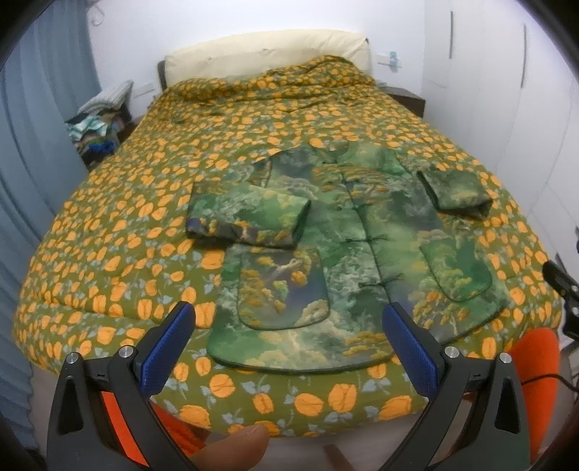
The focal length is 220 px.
Q: How far off is pixel (172, 223) from pixel (240, 378), in cm? Answer in a sentence.
A: In the real scene, pixel (240, 378) and pixel (172, 223) are separated by 42.2 centimeters, point to point.
Q: What is the distance between pixel (333, 125) and pixel (468, 148), measured point to point, in cm? Answer in a sentence.
A: The 3D distance between pixel (333, 125) and pixel (468, 148) comes to 130.1 centimeters.
Q: Figure out whether pixel (172, 223) or pixel (221, 119) is nearer the camera. Answer in a sentence.
A: Comparing pixel (221, 119) and pixel (172, 223), the smaller distance from the camera belongs to pixel (172, 223).
Q: Tell me if pixel (290, 261) is farther away than pixel (240, 378). Yes or no?
A: Yes
